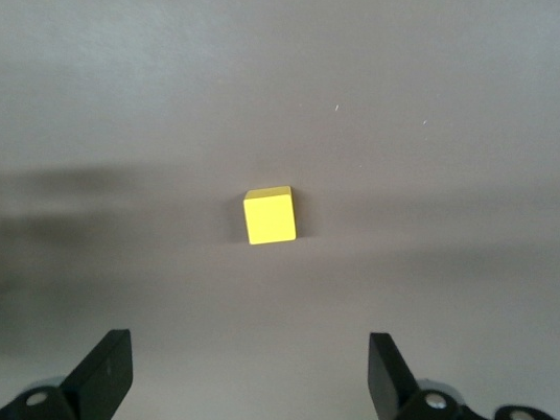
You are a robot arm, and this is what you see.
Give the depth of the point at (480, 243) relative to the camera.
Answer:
approx. 47.2 centimeters
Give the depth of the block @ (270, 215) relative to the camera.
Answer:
approx. 42.0 centimeters
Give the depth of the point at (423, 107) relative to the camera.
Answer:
approx. 43.5 centimeters
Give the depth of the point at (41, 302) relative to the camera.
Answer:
approx. 50.7 centimeters
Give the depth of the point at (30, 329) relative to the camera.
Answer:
approx. 51.7 centimeters
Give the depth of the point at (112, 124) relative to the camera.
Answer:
approx. 44.9 centimeters
